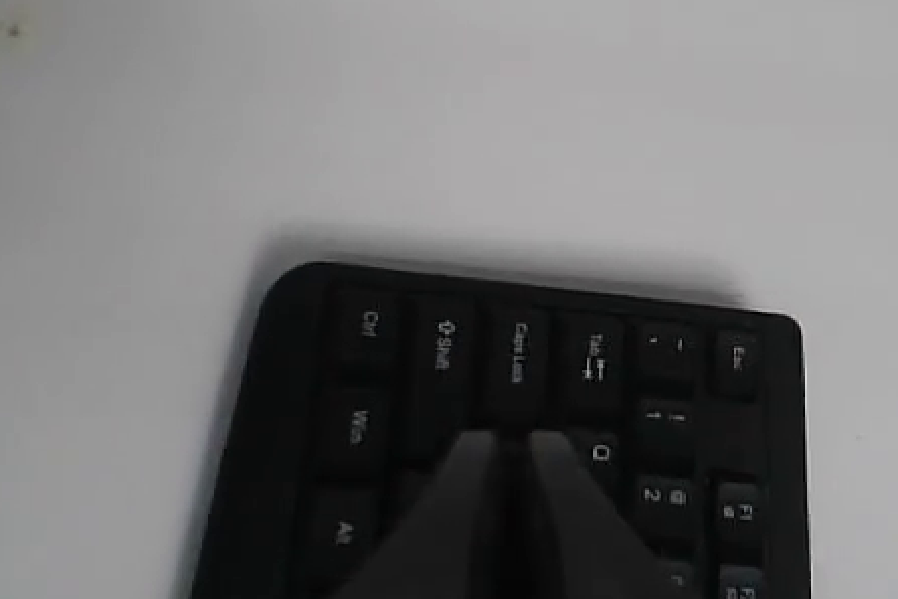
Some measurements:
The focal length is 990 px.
Question: State the distance between the gripper fingertips and the keyboard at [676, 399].
1. 13.8 cm
2. 22.3 cm
Answer: 1

